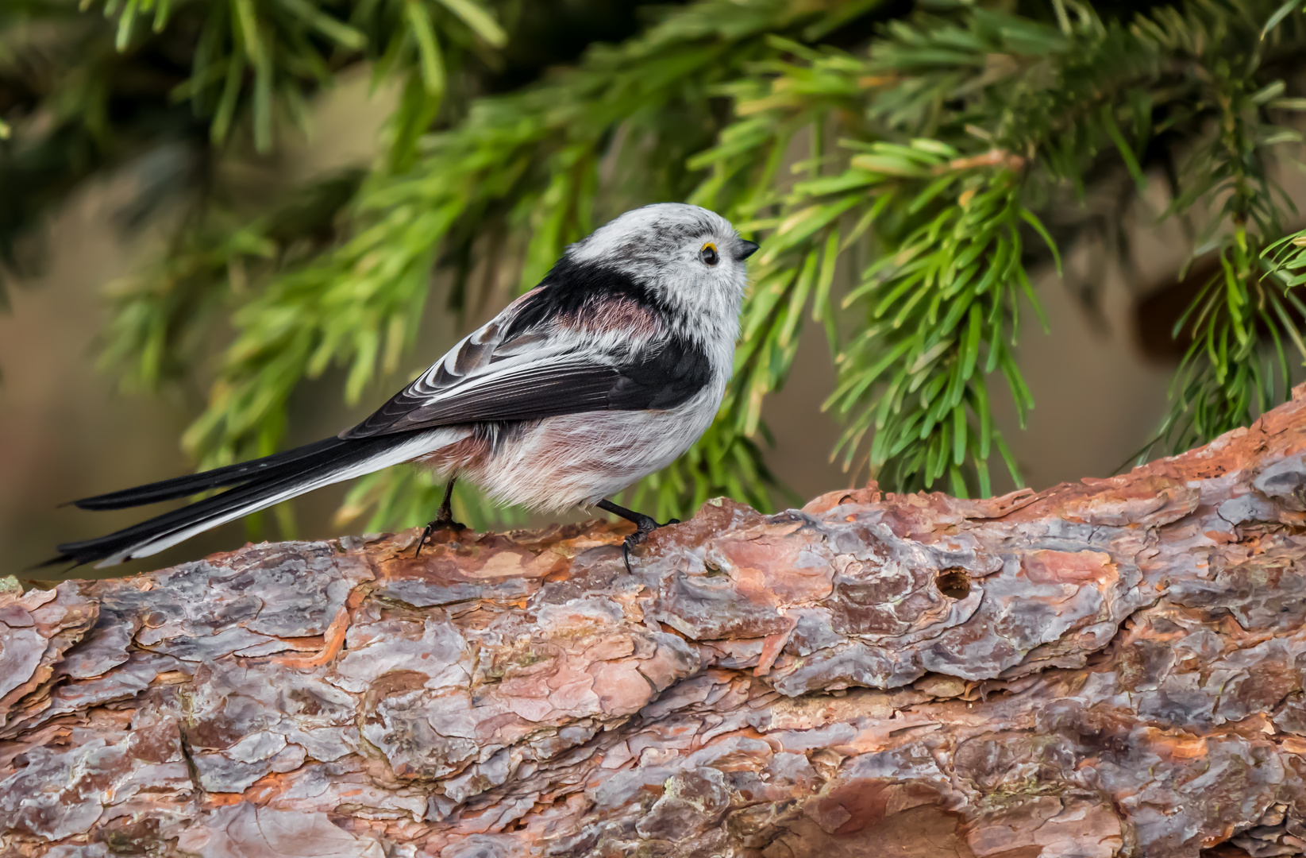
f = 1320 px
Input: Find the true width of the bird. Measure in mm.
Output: 50
